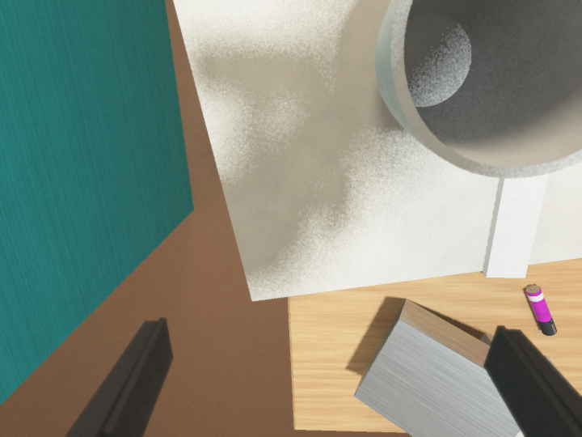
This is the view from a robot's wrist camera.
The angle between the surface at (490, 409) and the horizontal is 23°.
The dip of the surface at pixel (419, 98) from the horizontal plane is 0°.
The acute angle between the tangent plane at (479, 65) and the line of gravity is 12°.
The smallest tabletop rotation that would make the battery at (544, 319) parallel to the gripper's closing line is 60°.
